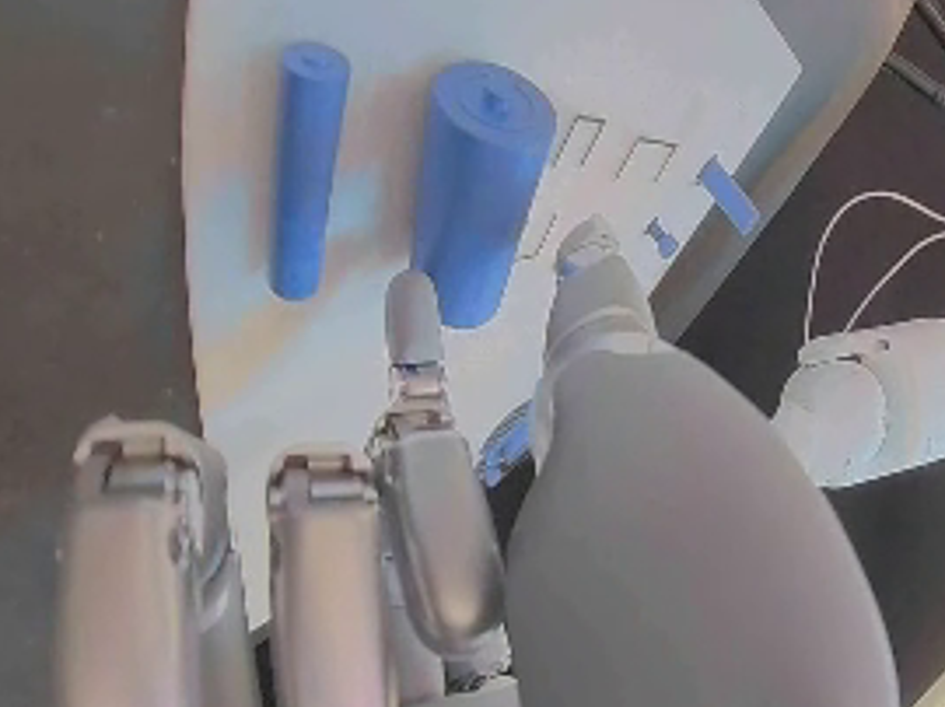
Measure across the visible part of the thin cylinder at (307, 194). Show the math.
Real size ≈ 5.0 cm
Opposite edges: (302, 300), (316, 45)
Apparent size = √((316 − 302)² + (300 − 45)²) = 255 px
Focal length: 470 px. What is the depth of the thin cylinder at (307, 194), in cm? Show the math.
Depth = focal length × real size / apparent size = 470 × 5.0 / 255 = 9.2 cm
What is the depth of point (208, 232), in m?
0.10
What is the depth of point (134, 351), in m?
0.10
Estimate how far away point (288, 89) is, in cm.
7.7
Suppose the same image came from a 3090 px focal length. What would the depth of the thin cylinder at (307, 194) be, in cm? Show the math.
Depth = focal length × real size / apparent size = 3090 × 5.0 / 255 = 60.6 cm
